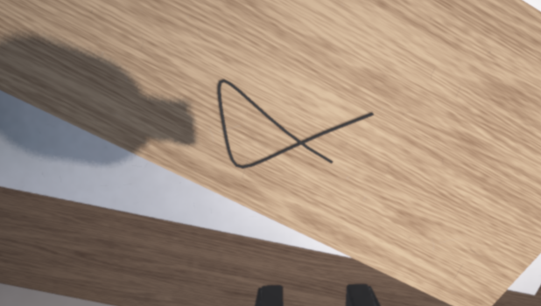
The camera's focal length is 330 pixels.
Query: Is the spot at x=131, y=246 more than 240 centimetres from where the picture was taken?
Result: no
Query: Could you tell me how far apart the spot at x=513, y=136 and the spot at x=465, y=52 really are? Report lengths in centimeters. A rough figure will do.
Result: 10 centimetres
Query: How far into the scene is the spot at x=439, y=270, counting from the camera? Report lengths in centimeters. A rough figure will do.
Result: 38 centimetres
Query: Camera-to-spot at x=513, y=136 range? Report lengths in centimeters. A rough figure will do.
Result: 33 centimetres
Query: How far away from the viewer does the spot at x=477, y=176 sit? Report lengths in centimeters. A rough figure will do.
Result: 35 centimetres
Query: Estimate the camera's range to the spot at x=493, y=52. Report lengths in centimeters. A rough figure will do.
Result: 31 centimetres
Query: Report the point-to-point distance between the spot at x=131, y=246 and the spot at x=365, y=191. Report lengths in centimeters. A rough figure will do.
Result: 124 centimetres
